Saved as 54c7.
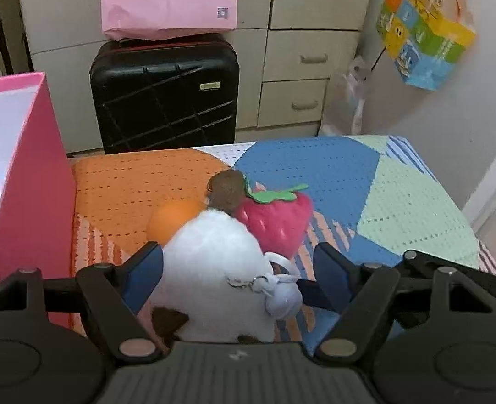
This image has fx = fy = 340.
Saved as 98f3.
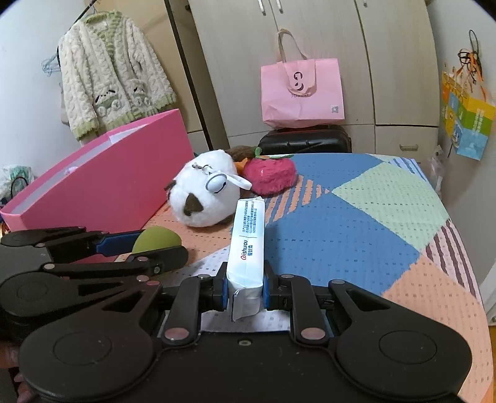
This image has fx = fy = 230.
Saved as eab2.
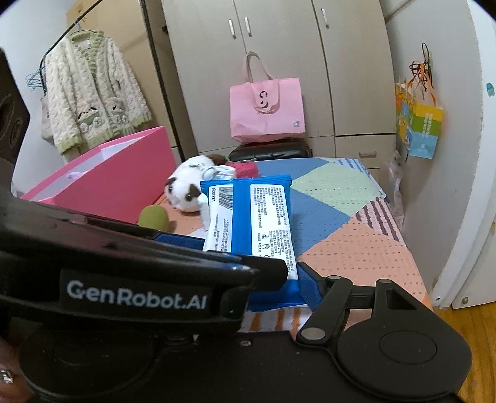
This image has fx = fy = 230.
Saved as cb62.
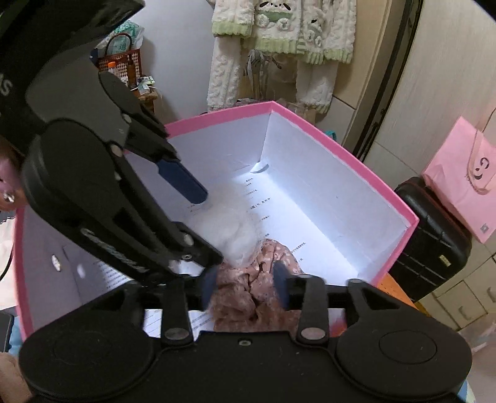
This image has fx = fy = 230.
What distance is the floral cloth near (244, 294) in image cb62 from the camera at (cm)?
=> about 17.6 cm
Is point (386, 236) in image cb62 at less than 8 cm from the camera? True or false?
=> false
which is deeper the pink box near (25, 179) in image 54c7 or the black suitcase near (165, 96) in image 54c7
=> the black suitcase
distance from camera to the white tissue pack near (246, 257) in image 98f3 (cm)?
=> about 12.7 cm
